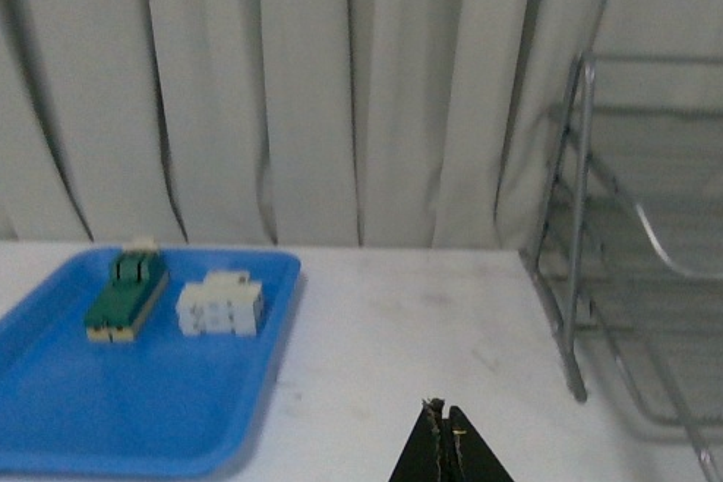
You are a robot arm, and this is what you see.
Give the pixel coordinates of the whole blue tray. column 44, row 405
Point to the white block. column 220, row 306
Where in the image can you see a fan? I can't find the fan in this picture.
